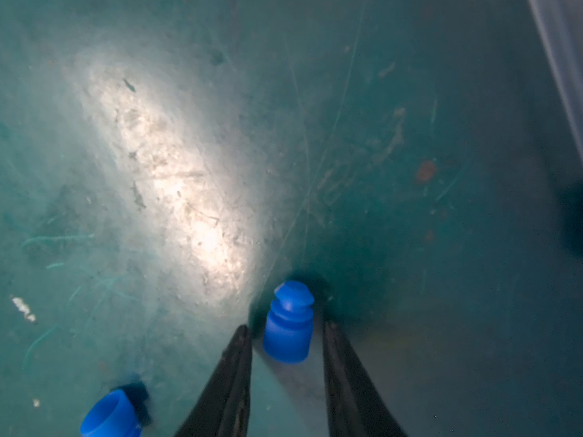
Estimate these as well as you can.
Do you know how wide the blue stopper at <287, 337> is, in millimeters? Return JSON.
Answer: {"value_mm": 15}
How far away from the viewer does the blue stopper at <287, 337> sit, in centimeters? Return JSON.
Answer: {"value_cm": 8.3}
